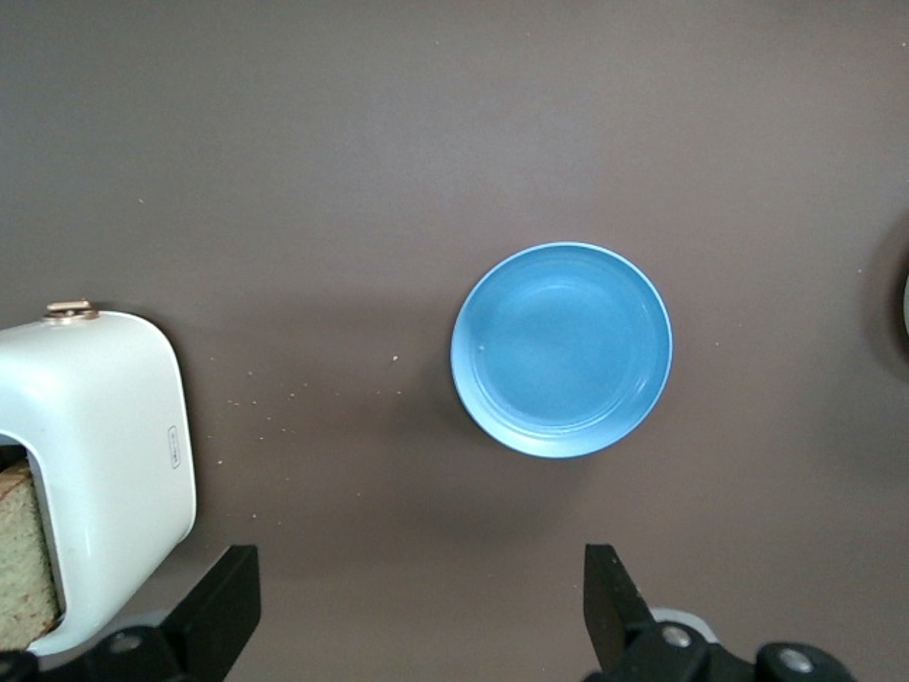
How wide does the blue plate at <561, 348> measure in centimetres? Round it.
20

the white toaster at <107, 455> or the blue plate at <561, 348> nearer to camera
white toaster

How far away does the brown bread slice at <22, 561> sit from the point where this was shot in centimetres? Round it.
36

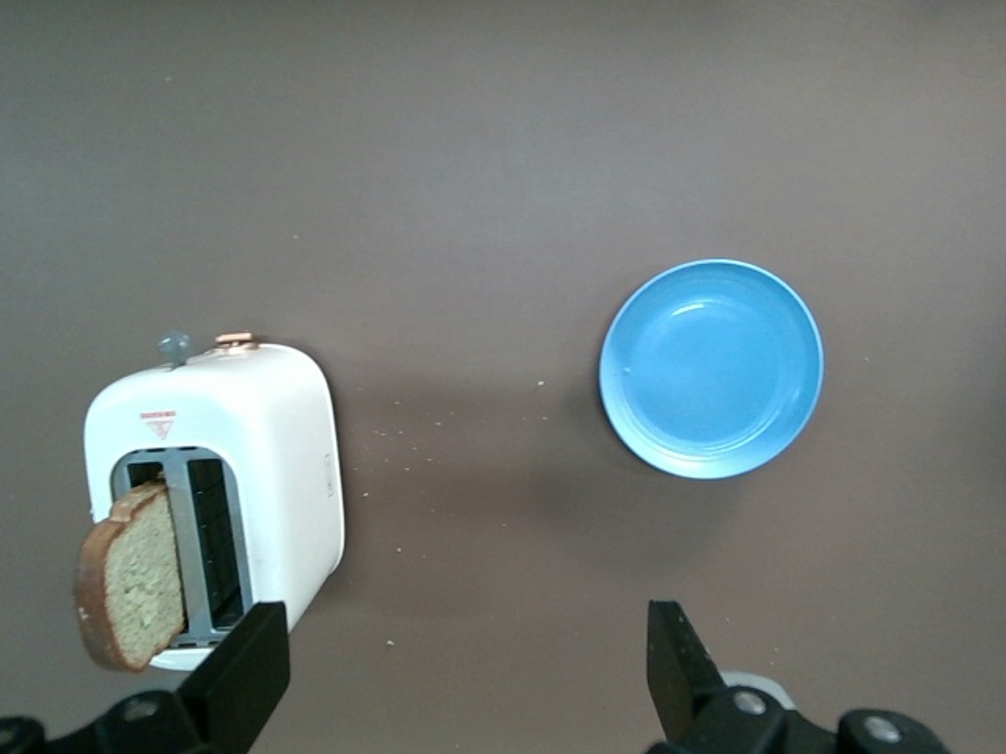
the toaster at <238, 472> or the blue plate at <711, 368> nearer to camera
toaster

